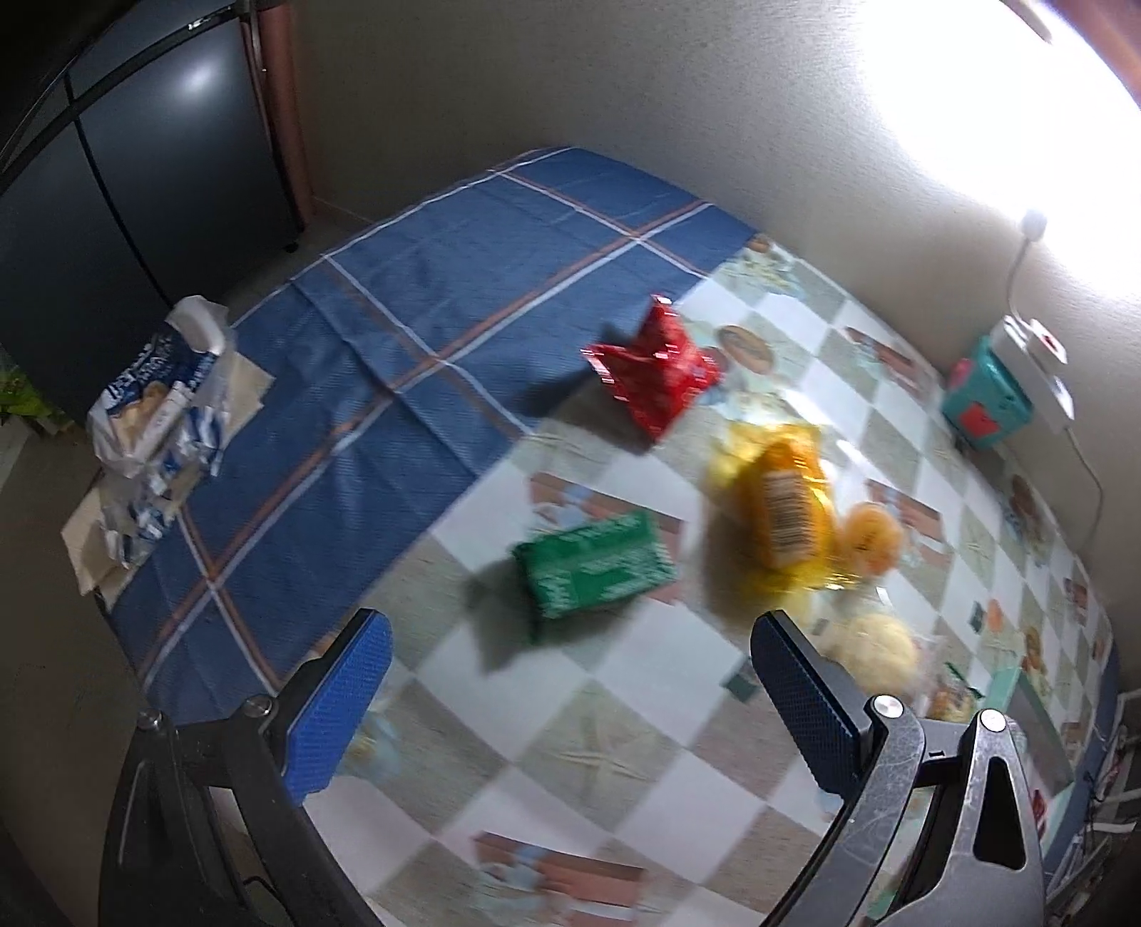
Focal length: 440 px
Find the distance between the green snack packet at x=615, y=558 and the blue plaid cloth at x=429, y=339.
197 mm.
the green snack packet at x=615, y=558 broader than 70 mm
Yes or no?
No.
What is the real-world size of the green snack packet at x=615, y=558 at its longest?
69 mm.
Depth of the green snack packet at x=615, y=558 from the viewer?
206 mm.
